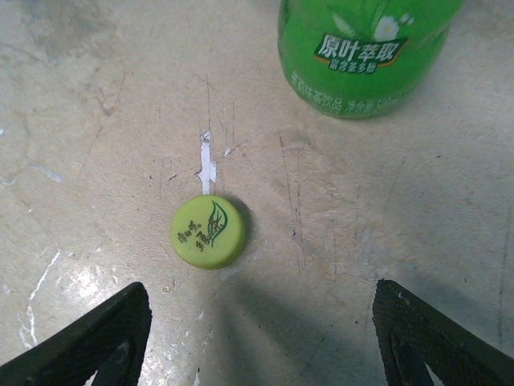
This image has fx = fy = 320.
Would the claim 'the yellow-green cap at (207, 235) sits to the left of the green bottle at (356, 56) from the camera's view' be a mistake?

No

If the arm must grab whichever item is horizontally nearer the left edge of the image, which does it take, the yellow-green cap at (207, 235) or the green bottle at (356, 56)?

The yellow-green cap

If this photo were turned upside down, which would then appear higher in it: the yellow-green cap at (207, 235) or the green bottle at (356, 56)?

The yellow-green cap

